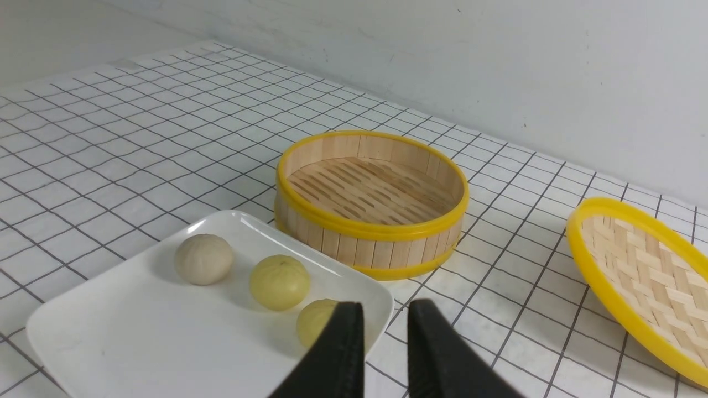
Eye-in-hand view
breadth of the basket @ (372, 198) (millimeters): 205
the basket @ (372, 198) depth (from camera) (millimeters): 592
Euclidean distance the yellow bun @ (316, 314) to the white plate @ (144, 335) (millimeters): 150
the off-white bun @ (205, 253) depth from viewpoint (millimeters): 471
